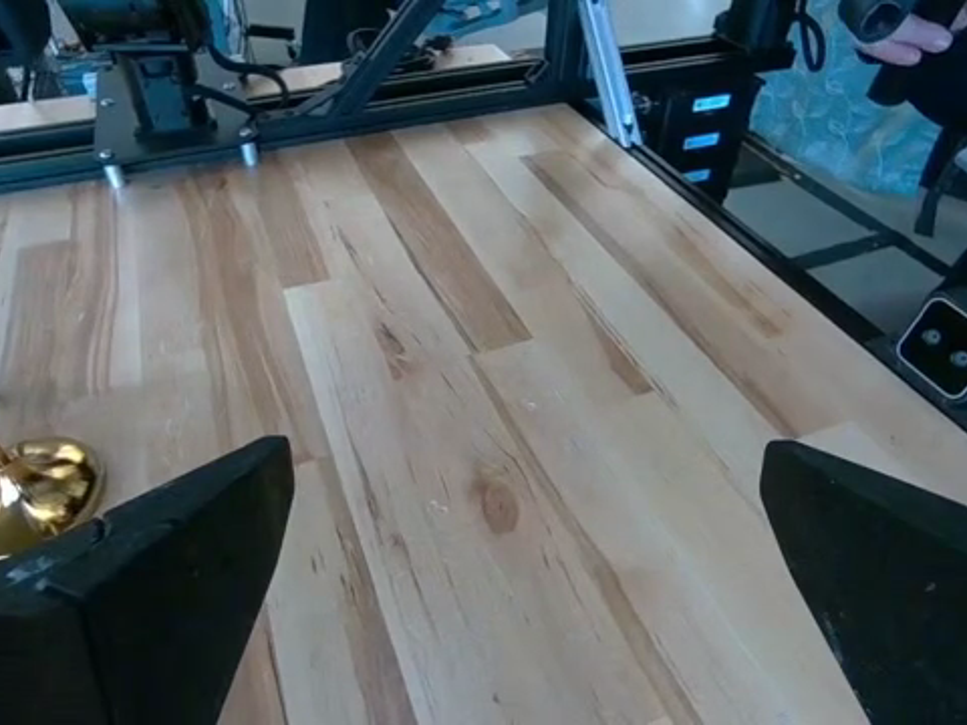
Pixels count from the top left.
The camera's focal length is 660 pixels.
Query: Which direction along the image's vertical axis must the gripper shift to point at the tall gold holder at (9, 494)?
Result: Down
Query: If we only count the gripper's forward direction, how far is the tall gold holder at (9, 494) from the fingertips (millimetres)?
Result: 162 mm
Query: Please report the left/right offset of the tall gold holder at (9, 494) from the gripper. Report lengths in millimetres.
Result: Left: 225 mm
